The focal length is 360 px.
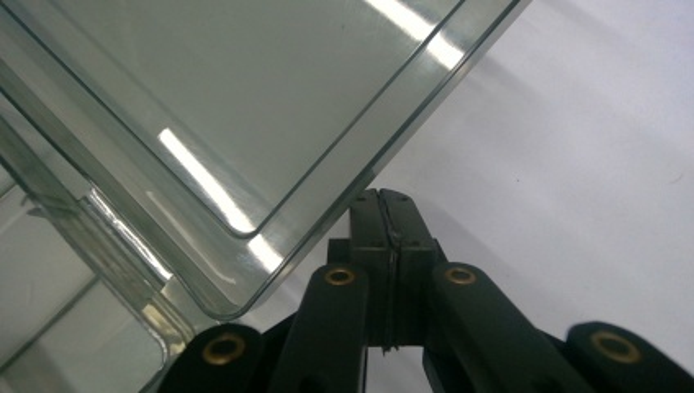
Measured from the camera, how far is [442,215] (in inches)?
4.66

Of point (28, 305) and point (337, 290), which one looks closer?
point (337, 290)

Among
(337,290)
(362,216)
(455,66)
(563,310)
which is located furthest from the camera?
(455,66)

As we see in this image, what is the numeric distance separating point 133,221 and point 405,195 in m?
0.082

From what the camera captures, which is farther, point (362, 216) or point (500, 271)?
point (500, 271)

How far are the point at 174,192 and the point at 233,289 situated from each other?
5.0 cm

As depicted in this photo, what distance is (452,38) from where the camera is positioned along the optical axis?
13.4 cm

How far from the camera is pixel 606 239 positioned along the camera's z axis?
114 millimetres

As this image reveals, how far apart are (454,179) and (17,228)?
0.482 ft

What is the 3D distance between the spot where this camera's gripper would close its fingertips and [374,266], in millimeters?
37

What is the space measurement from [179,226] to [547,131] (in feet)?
0.407

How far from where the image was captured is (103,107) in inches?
5.22

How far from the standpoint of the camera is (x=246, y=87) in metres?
0.133

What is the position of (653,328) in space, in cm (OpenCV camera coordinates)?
(9.3, 4.0, 10.7)

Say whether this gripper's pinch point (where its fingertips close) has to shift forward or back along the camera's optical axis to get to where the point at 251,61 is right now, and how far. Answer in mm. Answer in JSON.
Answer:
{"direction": "forward", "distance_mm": 23}

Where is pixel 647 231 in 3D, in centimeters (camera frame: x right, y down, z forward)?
(9.7, 1.1, 11.4)

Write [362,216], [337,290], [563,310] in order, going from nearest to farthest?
1. [337,290]
2. [362,216]
3. [563,310]

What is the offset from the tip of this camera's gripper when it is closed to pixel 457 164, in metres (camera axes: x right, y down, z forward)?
(0.029, -0.017, 0.010)

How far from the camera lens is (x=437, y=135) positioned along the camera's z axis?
0.125 metres

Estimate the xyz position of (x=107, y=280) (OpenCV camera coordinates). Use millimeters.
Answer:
(-69, 24, 101)

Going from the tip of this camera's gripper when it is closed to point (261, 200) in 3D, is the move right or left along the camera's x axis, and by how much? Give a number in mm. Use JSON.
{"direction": "left", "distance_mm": 38}

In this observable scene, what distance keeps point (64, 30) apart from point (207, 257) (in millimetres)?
121

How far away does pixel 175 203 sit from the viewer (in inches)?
4.75

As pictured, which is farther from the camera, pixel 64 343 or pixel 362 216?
pixel 64 343

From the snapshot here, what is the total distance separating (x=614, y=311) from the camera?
0.108 meters

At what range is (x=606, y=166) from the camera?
0.392ft
